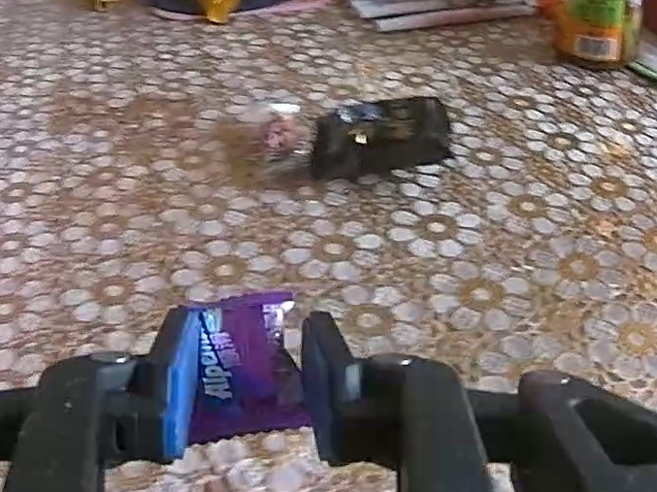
Judging from the image, the dark snack packet at pixel (365, 139) is about 6.7 cm long.
The dark snack packet at pixel (365, 139) sits 34.3 cm from the camera.
